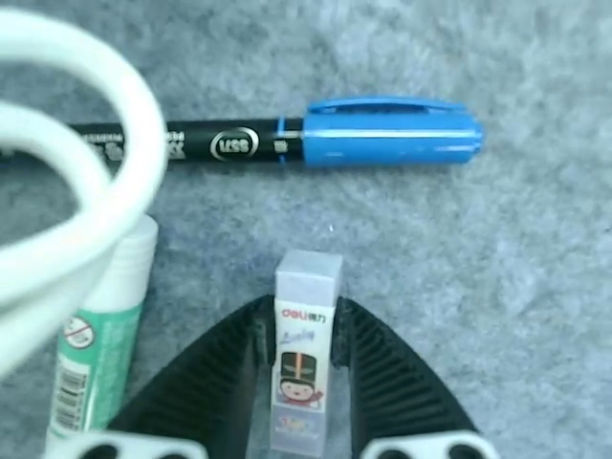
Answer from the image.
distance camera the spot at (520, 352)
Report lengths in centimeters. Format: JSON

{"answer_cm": 13.1}

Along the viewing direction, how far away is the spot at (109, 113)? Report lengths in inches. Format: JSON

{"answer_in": 4.3}

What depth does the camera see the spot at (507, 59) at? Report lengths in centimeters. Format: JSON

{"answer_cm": 10.2}

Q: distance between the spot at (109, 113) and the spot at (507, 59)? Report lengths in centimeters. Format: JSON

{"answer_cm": 9.8}

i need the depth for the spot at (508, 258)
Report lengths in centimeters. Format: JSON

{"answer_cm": 12.0}

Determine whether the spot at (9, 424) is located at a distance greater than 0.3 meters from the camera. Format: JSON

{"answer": false}

